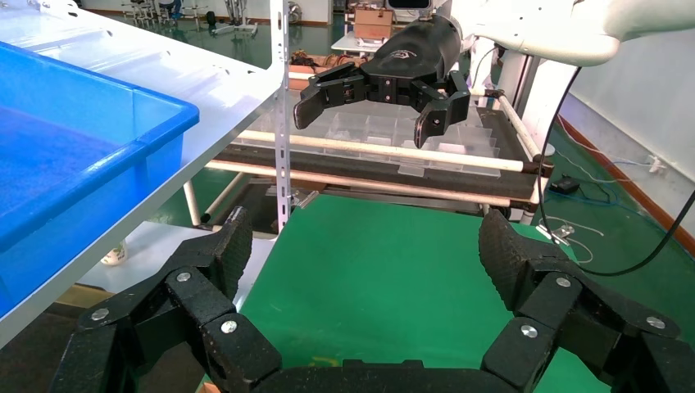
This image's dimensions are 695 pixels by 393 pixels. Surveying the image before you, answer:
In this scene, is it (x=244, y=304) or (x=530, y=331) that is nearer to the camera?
(x=530, y=331)

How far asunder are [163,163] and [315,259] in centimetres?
37.4

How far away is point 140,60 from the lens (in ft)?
1.908

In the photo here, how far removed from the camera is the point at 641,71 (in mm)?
2565

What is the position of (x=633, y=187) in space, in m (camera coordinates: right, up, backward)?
(2.020, 0.098, -2.498)

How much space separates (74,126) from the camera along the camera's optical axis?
375 mm

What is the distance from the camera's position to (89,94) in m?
0.355

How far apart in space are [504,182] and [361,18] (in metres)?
2.874

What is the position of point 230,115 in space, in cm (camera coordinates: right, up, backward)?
(-16.6, 12.1, -50.4)

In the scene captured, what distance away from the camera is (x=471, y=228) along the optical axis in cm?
76.9

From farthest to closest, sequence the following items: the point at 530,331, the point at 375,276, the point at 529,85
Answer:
the point at 529,85 → the point at 375,276 → the point at 530,331

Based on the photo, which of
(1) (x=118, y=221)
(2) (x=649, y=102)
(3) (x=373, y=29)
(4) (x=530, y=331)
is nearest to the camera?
(4) (x=530, y=331)

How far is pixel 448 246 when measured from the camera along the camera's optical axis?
2.350ft

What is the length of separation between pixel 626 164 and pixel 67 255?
3.263 m

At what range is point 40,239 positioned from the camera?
0.742ft

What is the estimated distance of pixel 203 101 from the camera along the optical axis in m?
0.520

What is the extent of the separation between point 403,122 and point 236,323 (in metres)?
1.193

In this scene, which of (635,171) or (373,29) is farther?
(373,29)

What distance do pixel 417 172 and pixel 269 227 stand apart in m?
0.694

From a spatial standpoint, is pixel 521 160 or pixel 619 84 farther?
pixel 619 84

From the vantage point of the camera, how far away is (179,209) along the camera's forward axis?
73.77 inches

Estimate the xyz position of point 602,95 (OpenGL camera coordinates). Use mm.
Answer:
(2115, 878, -2936)

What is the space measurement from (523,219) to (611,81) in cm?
266.0
